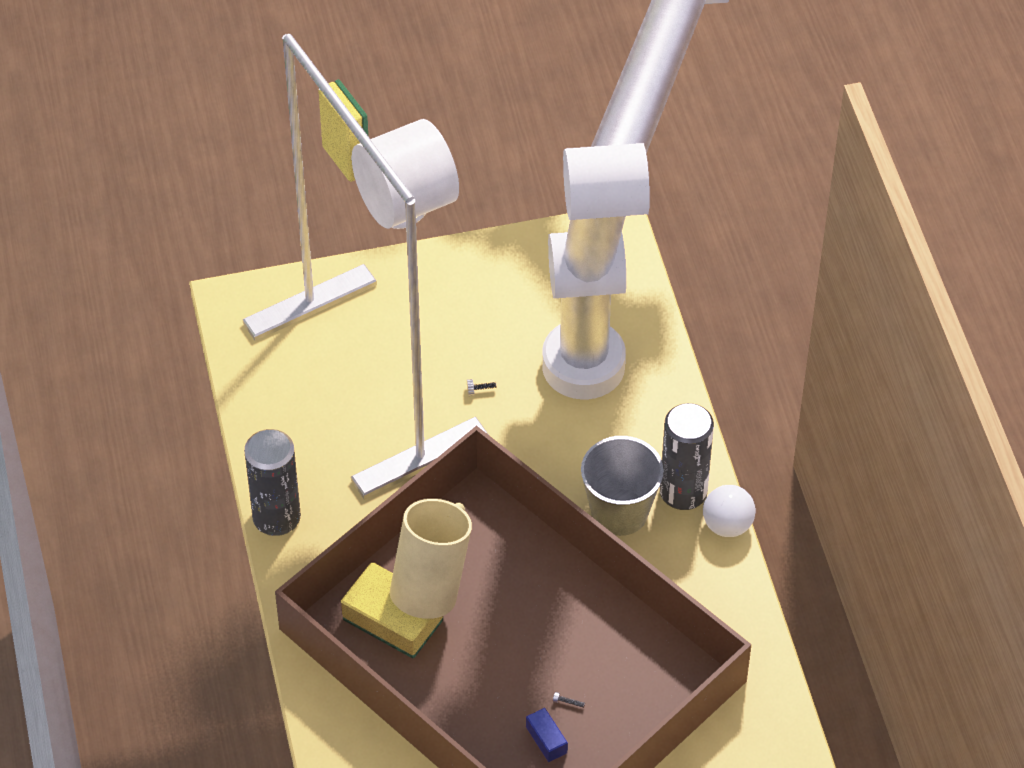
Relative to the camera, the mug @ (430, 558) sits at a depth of 3.06 m.
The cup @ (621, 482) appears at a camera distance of 3.27 m.
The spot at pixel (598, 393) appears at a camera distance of 3.34 m.
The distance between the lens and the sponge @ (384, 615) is 3.13 m.
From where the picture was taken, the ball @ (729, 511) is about 3.20 m away.
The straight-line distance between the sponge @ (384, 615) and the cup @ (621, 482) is 0.32 m.
